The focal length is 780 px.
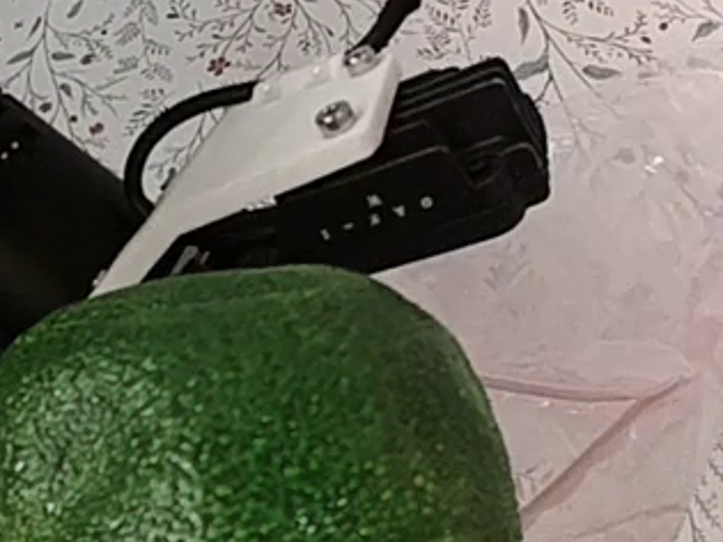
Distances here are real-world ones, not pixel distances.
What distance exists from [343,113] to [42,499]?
86 mm

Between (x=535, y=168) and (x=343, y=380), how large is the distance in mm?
74

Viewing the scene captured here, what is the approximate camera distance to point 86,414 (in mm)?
69

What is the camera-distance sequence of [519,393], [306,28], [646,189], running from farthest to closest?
[306,28]
[646,189]
[519,393]

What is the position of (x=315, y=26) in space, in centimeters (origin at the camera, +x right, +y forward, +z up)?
(-3.3, 58.8, 19.0)

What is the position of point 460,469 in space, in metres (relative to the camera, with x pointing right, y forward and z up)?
(0.010, 0.072, -0.019)

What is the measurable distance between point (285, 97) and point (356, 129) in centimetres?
2.6

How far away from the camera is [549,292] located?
459 millimetres

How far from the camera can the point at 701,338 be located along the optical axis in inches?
17.13

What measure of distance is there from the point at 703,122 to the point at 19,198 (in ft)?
1.58

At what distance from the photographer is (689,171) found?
493 millimetres

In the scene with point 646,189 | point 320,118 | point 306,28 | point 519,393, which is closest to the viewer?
point 320,118

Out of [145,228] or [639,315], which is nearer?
[145,228]

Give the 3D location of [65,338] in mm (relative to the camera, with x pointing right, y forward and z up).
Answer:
(-30, 76, -7)

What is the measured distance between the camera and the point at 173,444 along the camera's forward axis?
66 millimetres

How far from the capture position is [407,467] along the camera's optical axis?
69 millimetres

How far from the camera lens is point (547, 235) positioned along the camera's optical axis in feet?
1.57

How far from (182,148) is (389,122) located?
42.6 cm

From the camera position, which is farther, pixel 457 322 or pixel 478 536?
pixel 457 322

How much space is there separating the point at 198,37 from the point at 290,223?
0.50m

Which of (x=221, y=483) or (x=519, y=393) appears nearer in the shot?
(x=221, y=483)

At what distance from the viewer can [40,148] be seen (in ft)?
0.55

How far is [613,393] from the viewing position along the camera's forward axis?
1.391ft
